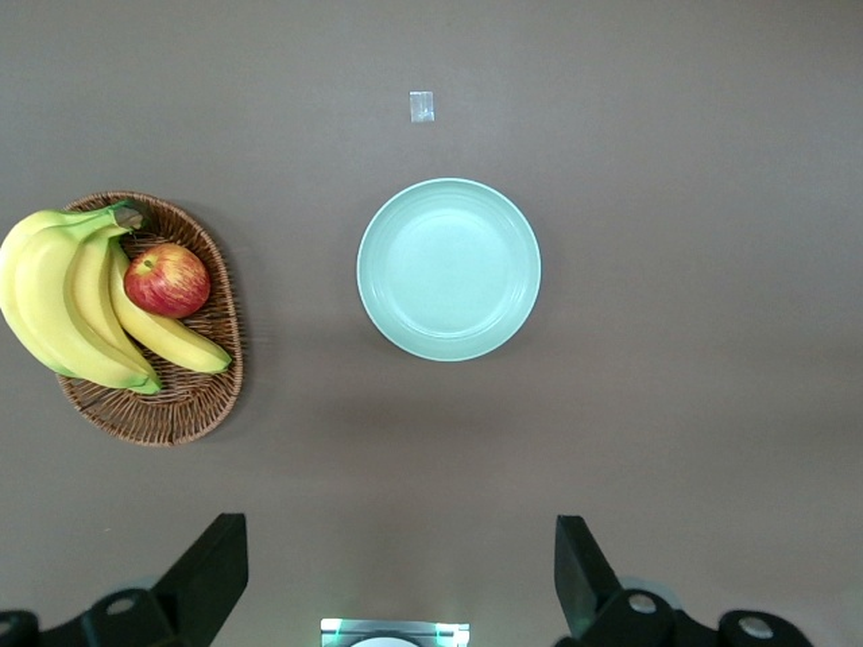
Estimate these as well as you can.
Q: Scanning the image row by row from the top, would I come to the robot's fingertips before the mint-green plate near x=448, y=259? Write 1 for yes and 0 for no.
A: 0
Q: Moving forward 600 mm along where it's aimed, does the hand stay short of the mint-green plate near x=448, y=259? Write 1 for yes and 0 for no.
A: 0
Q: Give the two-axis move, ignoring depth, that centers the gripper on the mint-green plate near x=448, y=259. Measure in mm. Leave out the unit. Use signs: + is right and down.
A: (+24, -103)
